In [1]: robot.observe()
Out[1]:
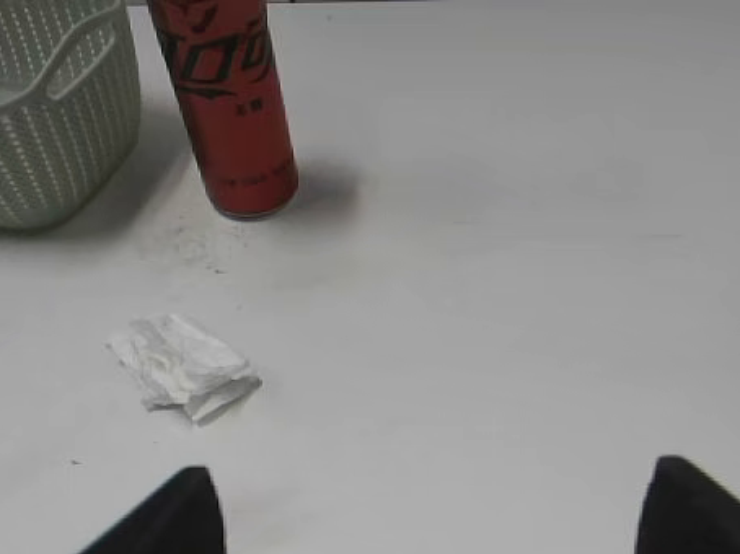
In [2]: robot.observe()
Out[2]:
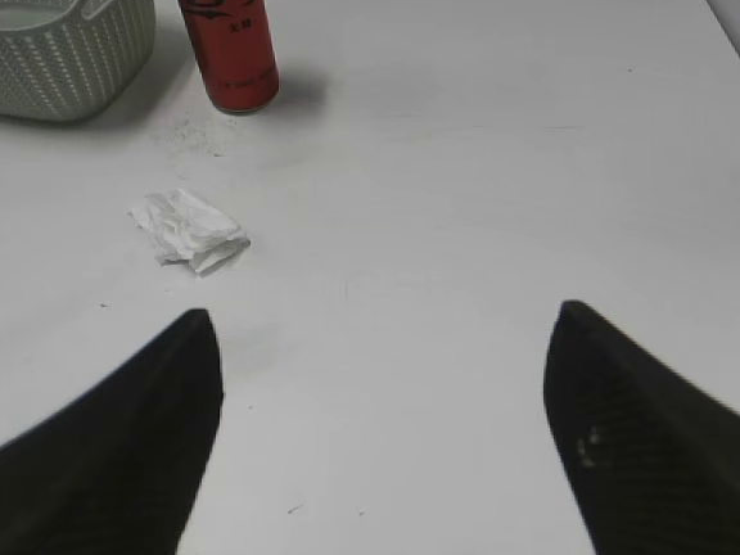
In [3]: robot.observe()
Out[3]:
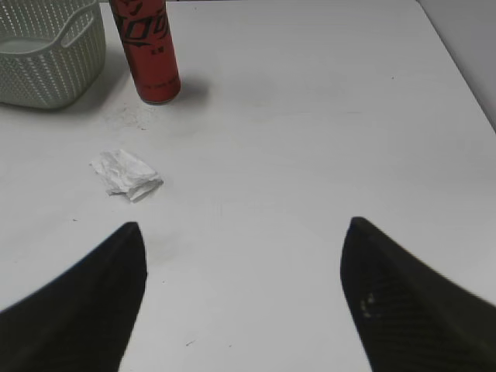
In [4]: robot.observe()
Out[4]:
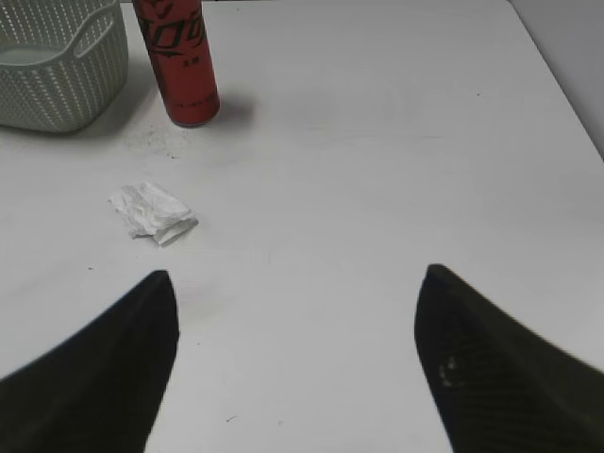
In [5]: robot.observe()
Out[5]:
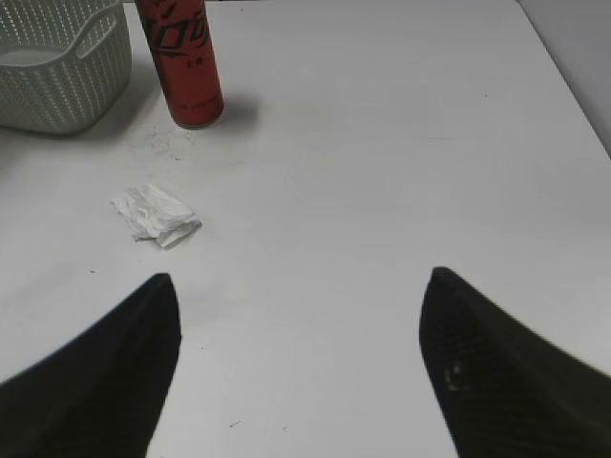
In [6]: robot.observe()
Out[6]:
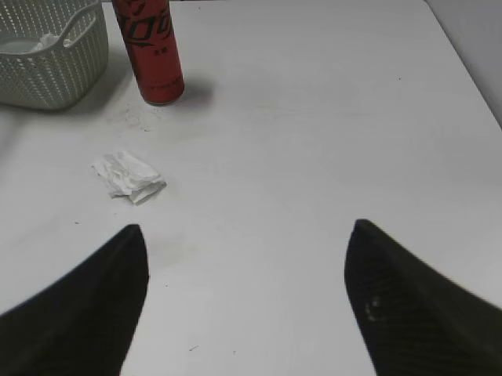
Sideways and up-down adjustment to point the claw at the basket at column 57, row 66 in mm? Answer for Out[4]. left by 194; up by 21
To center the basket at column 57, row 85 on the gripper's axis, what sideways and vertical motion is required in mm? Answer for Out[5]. left by 200; up by 6
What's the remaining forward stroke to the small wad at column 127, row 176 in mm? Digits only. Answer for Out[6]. 248
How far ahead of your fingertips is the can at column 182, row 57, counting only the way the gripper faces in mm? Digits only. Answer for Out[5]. 319
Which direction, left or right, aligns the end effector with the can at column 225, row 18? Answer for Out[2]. left
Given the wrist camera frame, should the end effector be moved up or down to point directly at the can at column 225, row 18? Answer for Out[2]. up
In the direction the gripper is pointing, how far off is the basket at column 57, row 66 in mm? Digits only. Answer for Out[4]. 305
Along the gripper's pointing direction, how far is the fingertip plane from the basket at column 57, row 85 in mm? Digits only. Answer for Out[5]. 312
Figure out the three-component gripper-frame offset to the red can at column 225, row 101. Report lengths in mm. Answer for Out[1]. left by 98; up by 25; forward by 321
